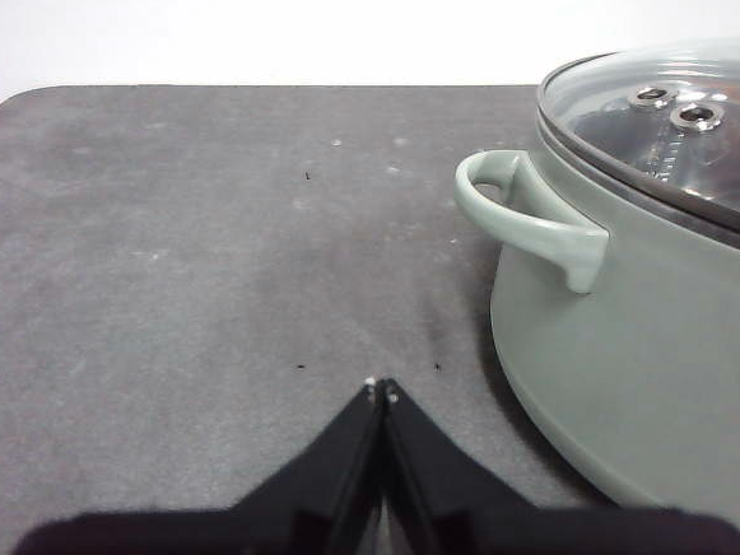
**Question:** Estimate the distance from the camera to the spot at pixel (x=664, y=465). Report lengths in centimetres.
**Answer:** Depth: 19.4 cm.

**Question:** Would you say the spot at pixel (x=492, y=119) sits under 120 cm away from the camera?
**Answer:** yes

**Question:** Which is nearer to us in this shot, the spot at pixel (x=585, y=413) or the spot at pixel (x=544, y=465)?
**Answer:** The spot at pixel (x=585, y=413) sits closer.

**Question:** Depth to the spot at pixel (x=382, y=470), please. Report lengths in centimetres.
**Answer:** Around 11.4 cm.

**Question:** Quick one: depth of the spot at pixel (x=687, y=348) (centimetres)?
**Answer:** 17.7 cm.

